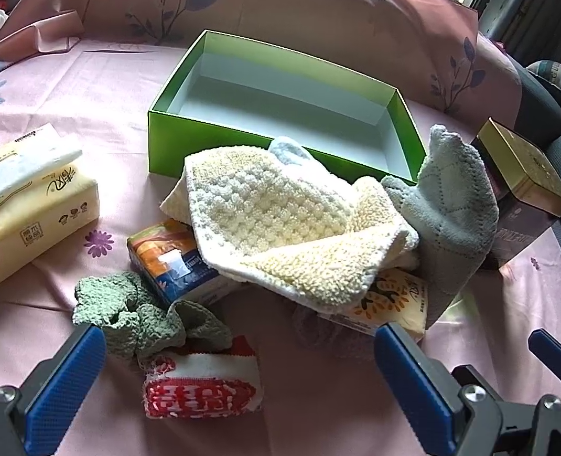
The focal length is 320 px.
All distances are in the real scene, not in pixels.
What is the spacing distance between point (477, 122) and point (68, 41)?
0.860 metres

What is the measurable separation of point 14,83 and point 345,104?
0.466m

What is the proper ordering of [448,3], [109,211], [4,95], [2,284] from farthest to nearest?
[448,3] > [4,95] > [109,211] > [2,284]

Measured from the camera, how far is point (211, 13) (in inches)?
18.03

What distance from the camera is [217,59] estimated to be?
14.85 inches

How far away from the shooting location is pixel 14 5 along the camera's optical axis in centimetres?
30.7

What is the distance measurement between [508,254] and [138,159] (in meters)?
0.438

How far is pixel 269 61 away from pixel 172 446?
1.380ft

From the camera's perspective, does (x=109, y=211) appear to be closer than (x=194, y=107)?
Yes

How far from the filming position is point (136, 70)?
0.371 meters

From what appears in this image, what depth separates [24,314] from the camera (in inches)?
6.72

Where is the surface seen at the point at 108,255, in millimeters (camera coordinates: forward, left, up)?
(225, 134, -21)

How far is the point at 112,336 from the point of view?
0.146 m

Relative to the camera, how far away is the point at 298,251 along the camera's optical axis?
0.133 meters

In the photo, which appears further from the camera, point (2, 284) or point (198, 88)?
point (198, 88)

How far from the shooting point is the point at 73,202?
0.646ft

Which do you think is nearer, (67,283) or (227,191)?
(227,191)

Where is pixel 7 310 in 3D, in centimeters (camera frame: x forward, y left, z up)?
(16.6, 19.7, -6.1)

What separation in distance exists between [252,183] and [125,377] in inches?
5.82

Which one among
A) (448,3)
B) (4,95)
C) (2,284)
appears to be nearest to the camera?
(2,284)

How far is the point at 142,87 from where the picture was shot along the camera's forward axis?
35.3cm

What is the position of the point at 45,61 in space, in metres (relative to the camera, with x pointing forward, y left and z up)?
(0.331, 0.336, 0.252)

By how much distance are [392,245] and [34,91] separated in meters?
0.427
